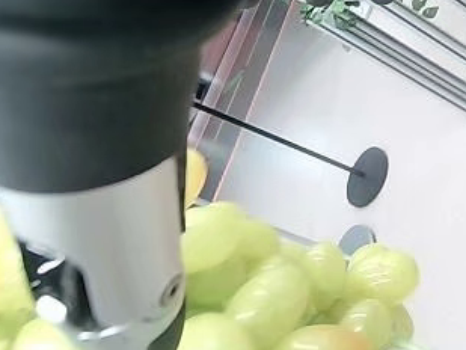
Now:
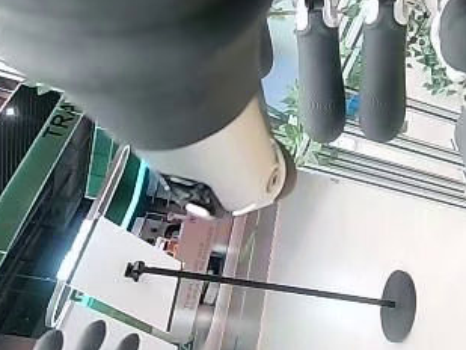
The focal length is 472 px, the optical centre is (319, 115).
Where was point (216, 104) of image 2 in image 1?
on the gripper
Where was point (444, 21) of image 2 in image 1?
moved
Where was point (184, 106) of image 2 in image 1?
on the gripper
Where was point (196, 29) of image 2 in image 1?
on the gripper
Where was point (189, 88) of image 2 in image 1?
on the gripper
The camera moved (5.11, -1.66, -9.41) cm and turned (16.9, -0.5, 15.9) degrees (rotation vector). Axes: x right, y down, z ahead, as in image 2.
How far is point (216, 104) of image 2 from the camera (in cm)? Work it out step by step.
Same point in image 1: it moves with the camera, so can't triangulate
Depth by eye ≈ 7.1 cm
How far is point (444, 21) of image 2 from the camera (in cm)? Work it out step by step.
Same point in image 1: it moved, so can't triangulate
Depth by eye ≈ 13.0 cm
